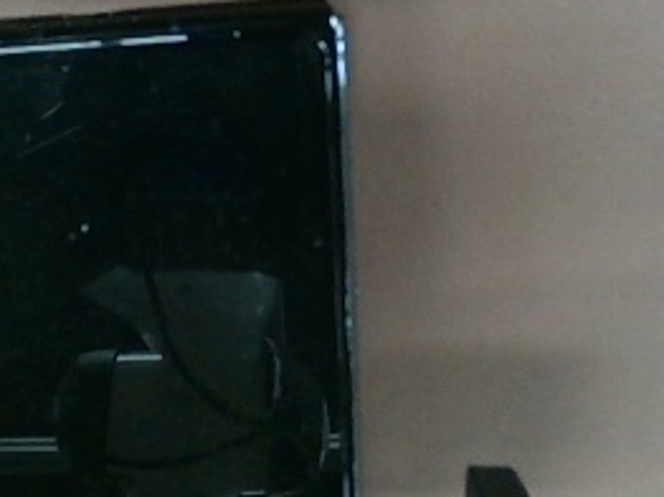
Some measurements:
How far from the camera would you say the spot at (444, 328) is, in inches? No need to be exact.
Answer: about 7in
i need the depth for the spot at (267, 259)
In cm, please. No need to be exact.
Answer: about 14cm
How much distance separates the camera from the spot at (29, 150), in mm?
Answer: about 131mm
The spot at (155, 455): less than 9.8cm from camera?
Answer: nope
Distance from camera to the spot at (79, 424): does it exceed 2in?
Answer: yep
